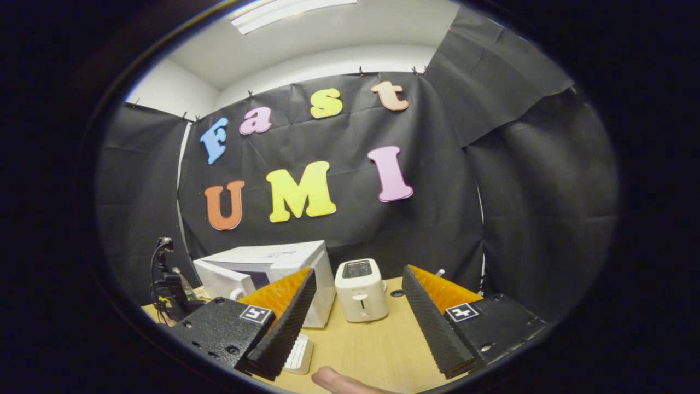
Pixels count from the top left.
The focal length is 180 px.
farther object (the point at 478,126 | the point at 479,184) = the point at 479,184
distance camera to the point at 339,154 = 88.1 cm
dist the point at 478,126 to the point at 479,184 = 32.5 cm
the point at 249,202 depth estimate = 85.4 cm
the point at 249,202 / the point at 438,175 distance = 101.8 cm
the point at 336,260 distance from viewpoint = 79.6 cm
